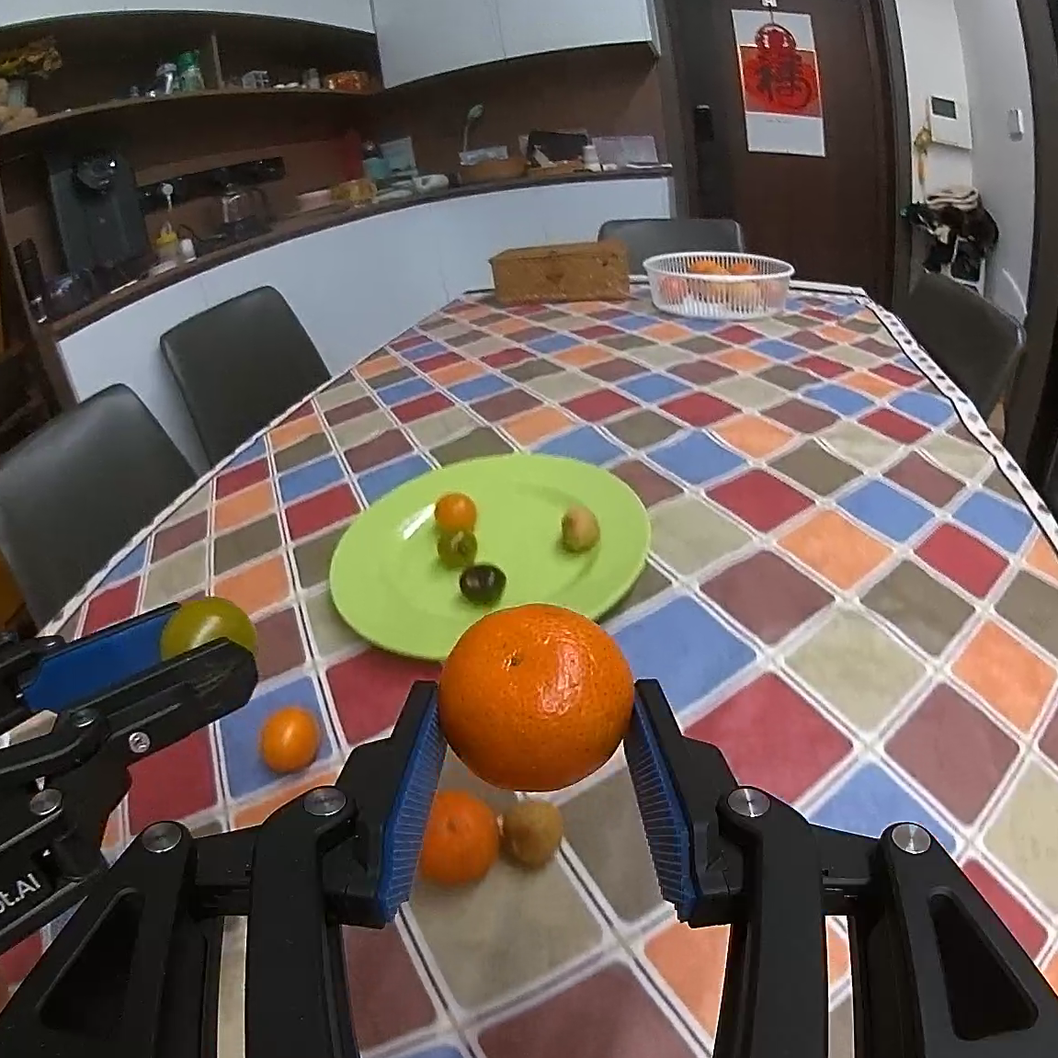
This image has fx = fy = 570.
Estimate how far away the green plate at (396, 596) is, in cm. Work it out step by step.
True span ≈ 21.4 cm
Edge pixels: (332, 593), (643, 508)
Span in pixels = √((643 − 332)² + (593 − 508)²) = 322 px
Distance = focal length × true span ÷ span in pixels = 570 × 21.4 ÷ 322 = 37.9 cm
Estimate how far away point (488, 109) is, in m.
1.76
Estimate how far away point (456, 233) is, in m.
1.89
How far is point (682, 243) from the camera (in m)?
1.17
